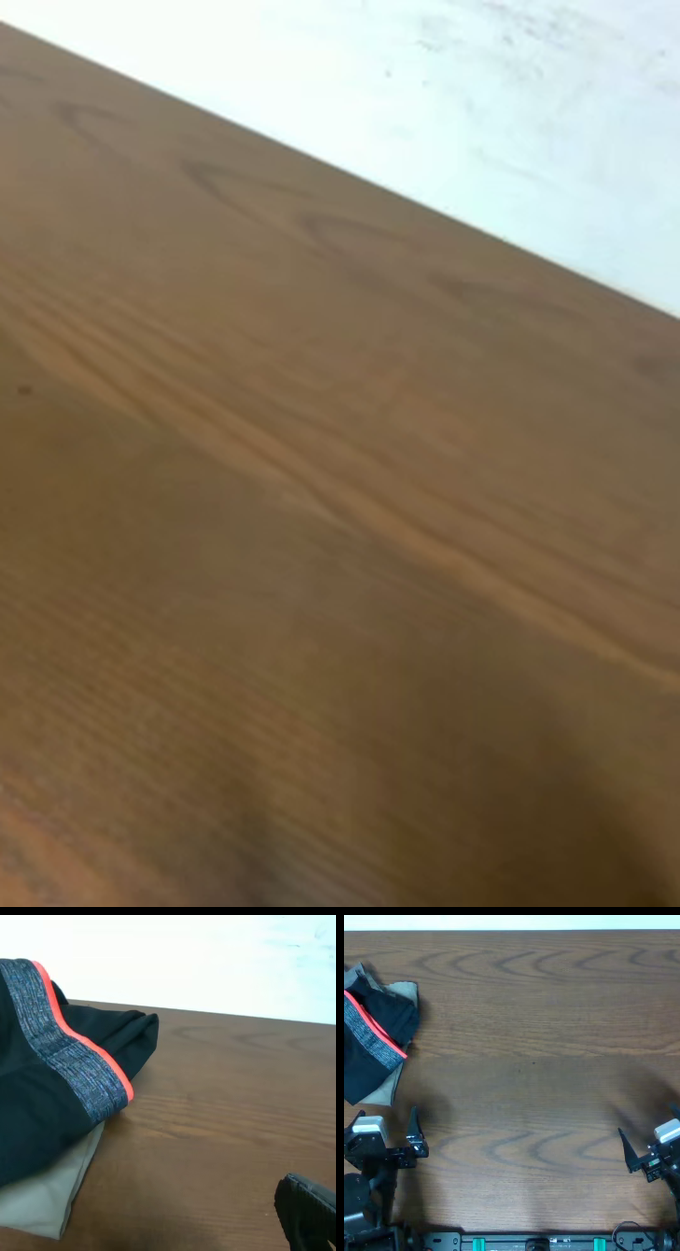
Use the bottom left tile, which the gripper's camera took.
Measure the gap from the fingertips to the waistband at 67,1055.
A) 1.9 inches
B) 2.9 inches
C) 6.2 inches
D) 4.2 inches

C

